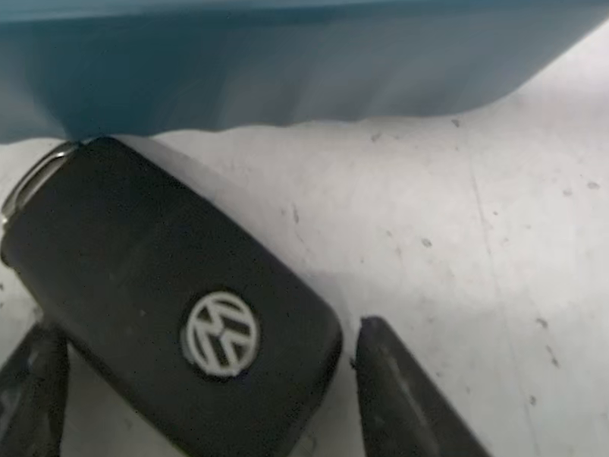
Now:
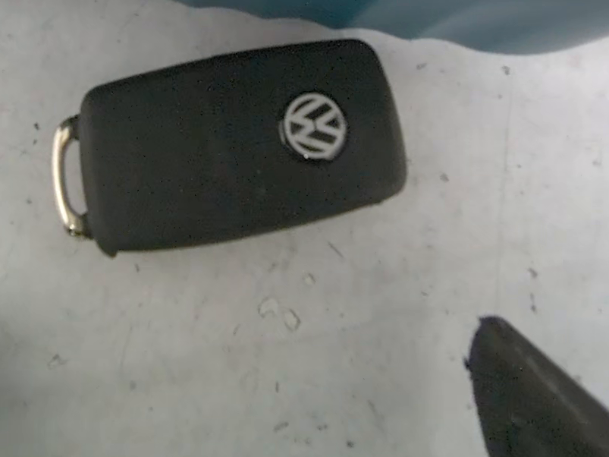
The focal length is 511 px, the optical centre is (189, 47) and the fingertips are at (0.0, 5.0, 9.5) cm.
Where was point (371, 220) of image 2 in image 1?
[366, 305]
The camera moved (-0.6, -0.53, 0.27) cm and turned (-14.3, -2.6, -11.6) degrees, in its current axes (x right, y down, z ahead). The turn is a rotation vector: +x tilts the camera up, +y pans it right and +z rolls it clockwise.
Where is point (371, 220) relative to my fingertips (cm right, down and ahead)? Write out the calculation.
Same point in image 1: (366, 305)
Lens distortion: small
Corrected for the turn = (366, 305) rotated by (14.3, 2.6, 11.6) degrees = (335, 192)
Disparity in x = 335 - 371 = -36 px
Pixels from centre = 335 - 189 = 146 px
Depth = (focal length × move right - pixels from centre × move ahead) / disparity = (511 × (-0.6) - 146 × 0.27) / (-36) = (-306.6 - 39.42) / (-36) = -346.02 / (-36) = 9.6 cm
Right of the camera ≈ 3.4 cm
Down from the camera ≈ 3.0 cm
Offset = (right, down, depth) - fingertips = (3.4, 3.0, 9.6) - (0.0, 5.0, 9.5) = (3.4, -2.0, 0.1) cm
Would the fingertips close on that exact spot? maybe
